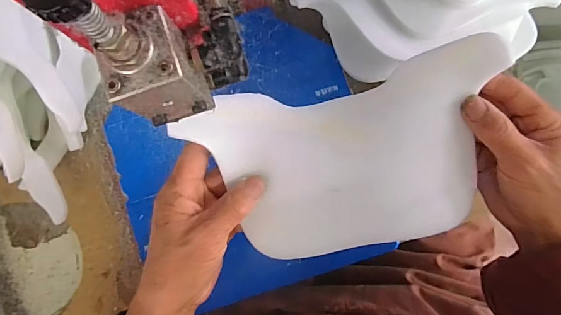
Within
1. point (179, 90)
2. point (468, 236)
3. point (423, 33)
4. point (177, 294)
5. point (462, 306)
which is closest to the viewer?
point (179, 90)

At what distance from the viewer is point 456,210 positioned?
309 millimetres

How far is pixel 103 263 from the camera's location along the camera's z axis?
1.545ft

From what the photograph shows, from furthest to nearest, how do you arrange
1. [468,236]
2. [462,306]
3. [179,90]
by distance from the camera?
[468,236] → [462,306] → [179,90]

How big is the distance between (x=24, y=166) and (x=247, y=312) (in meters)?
0.31

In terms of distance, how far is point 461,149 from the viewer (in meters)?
0.31

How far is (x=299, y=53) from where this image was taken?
1.590ft

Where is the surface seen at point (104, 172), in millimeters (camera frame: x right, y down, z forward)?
(-211, 18, 481)

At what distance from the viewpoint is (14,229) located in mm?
487

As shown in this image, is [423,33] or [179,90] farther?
[423,33]

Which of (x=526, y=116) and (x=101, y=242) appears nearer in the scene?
(x=526, y=116)

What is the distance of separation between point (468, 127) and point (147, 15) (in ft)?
0.80

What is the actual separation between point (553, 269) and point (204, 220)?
0.869ft

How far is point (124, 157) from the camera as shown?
0.48 meters

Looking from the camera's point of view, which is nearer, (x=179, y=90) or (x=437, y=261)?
(x=179, y=90)

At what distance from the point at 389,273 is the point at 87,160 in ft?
1.31

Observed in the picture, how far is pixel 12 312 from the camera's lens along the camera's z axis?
0.48m

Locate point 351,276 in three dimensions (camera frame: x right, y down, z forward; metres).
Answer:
(0.091, 0.153, 0.515)

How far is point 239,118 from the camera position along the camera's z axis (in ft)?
1.02

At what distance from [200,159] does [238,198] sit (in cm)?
4.2

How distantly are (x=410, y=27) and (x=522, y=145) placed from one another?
7.17 inches

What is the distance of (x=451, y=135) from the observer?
303mm

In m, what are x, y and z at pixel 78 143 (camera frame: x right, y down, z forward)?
(-0.234, -0.016, 0.464)
